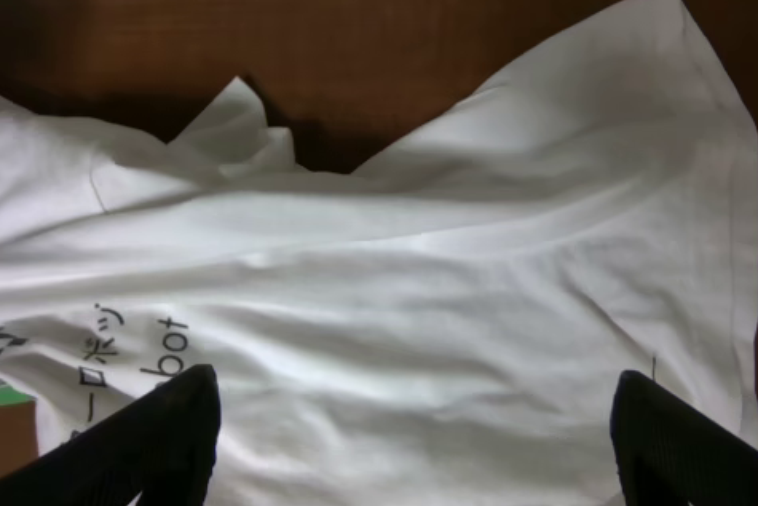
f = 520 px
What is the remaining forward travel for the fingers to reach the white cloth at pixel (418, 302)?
14.7 cm
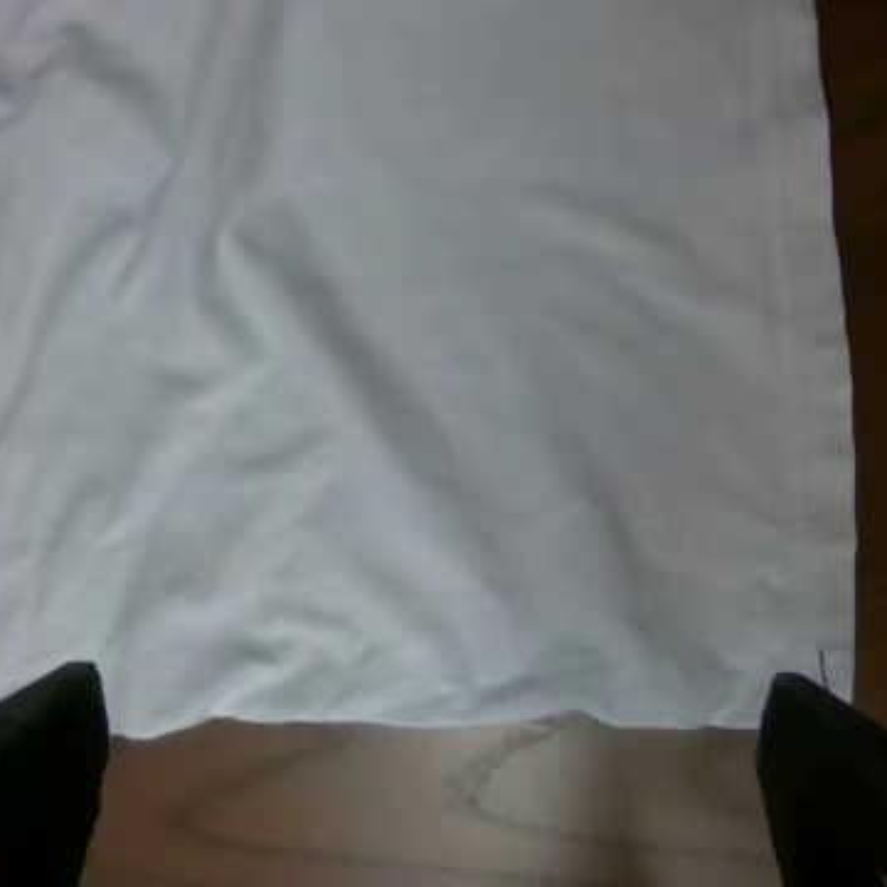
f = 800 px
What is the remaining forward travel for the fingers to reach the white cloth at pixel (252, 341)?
23.4 cm
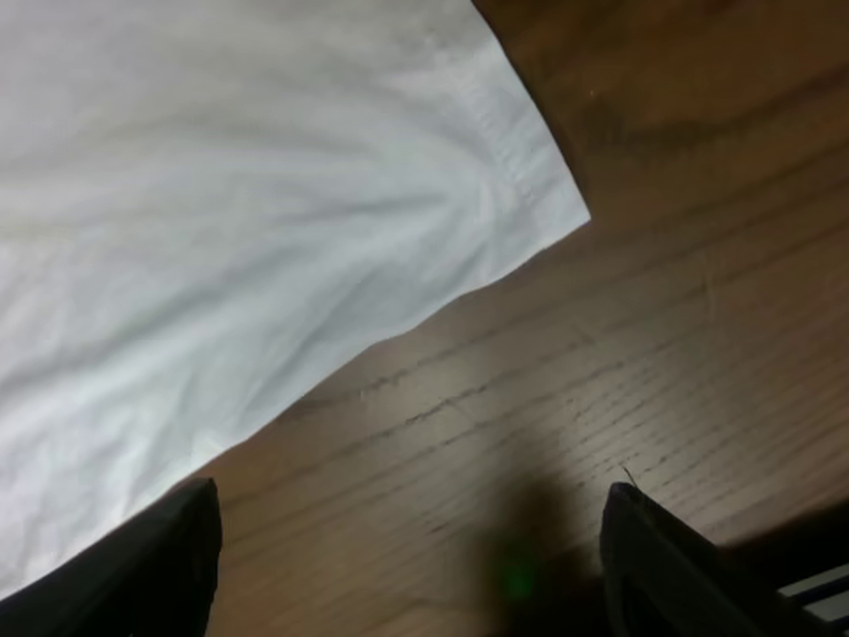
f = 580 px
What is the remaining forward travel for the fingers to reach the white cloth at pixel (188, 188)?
15.2 cm
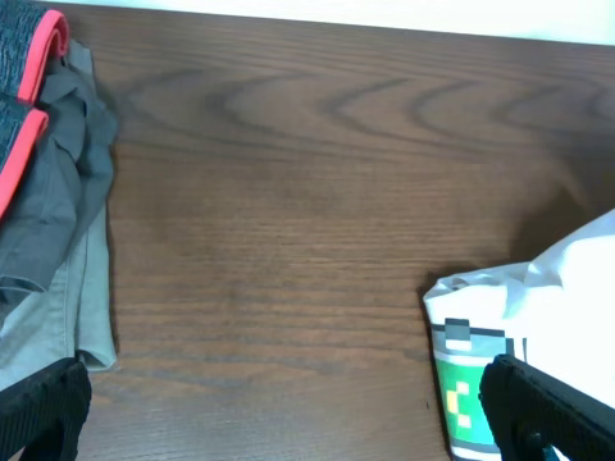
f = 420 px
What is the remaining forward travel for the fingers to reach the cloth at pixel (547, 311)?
20.5 cm
